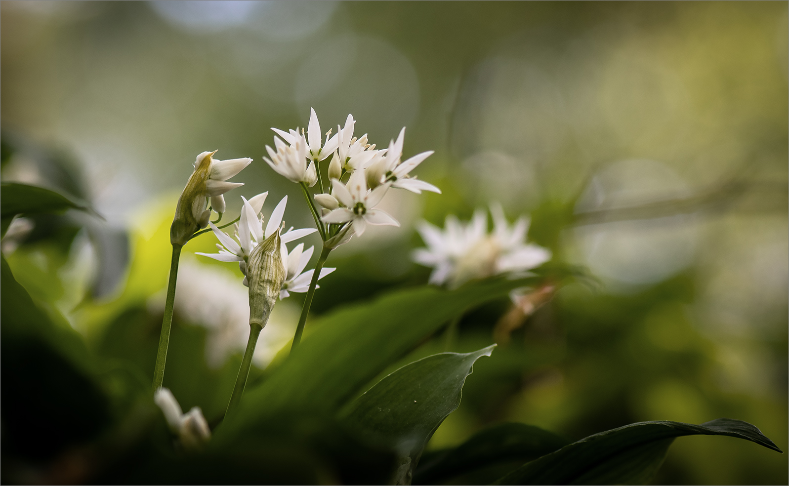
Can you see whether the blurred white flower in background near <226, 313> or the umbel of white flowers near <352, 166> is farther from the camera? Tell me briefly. Farther: the blurred white flower in background
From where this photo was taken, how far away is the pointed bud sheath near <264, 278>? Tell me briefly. It's about 103 millimeters away.
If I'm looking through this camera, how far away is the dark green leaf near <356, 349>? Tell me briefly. Maybe 122 millimeters.
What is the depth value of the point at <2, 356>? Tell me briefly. That's 87 millimeters.
